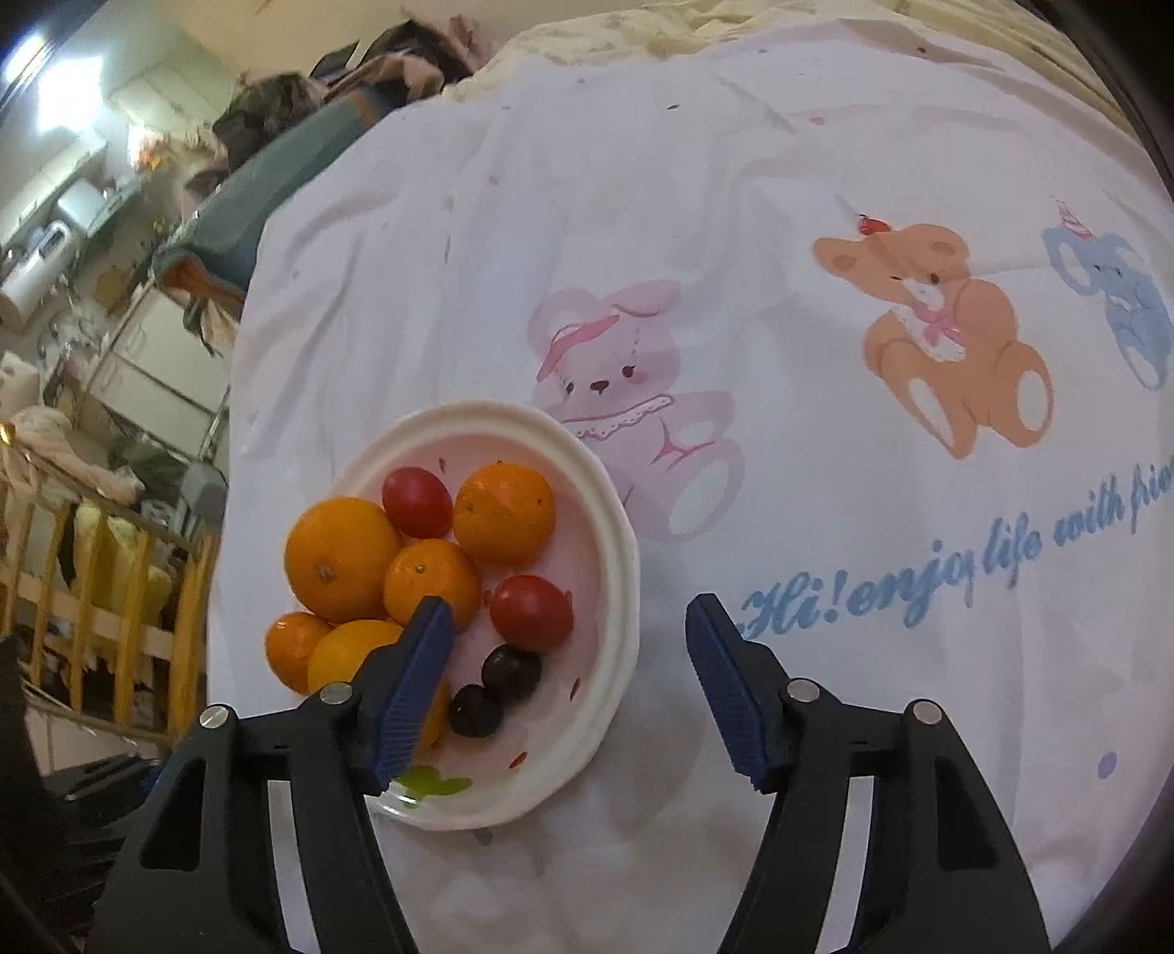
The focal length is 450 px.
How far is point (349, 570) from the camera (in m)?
0.183
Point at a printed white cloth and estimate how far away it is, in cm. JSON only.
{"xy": [841, 289], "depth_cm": 16.2}
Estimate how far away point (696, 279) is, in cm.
20.4
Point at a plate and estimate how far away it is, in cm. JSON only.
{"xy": [467, 783], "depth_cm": 15.2}
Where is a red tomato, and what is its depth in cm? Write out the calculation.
Pixel: (532, 614)
Opposite edges: (501, 583), (561, 643)
Span in the image = √((561 - 501)² + (643 - 583)²) = 85 px
Actual span ≈ 3.3 cm
Depth = focal length × actual span / span in the image = 450 × 3.3 / 85 = 17.5 cm
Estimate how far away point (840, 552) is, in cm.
13.0
